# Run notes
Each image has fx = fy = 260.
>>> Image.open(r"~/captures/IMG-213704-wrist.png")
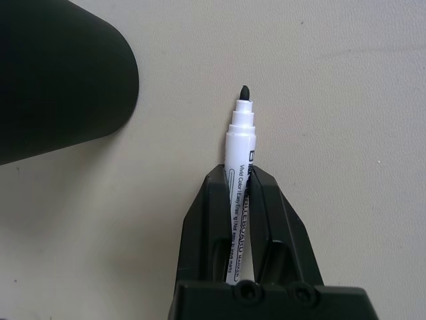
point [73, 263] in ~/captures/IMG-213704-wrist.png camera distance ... 16.9 centimetres
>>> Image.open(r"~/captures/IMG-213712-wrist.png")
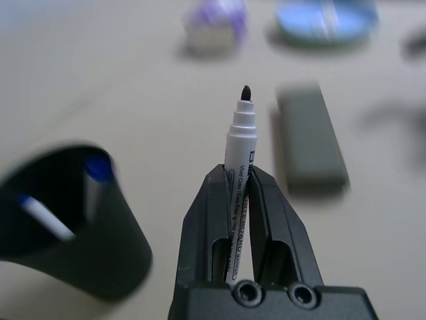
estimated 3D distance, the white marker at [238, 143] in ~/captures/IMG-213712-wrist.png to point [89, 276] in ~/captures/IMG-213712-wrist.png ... 14.9 centimetres
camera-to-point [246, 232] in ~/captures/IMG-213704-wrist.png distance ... 12.9 centimetres
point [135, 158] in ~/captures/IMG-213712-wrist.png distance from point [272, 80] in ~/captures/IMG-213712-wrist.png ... 27.2 centimetres
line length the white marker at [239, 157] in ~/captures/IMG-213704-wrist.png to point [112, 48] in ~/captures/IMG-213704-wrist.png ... 7.1 centimetres
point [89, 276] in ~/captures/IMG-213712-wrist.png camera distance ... 18.2 centimetres
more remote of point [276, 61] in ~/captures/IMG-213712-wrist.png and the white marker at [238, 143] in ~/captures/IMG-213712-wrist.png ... Point [276, 61] in ~/captures/IMG-213712-wrist.png
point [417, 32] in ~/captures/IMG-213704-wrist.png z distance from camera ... 9.7 centimetres
